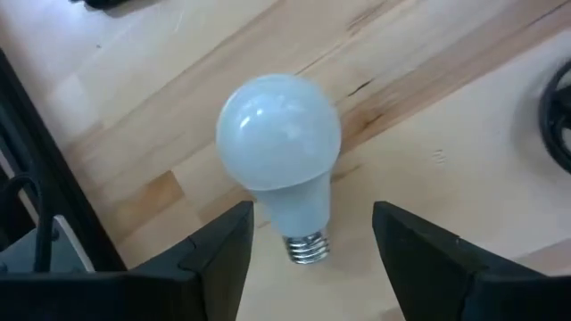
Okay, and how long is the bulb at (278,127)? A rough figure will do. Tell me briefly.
3 in, roughly.

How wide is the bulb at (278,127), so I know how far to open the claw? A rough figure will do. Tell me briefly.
Approximately 2 in.

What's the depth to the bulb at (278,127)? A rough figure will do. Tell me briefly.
5 in, roughly.

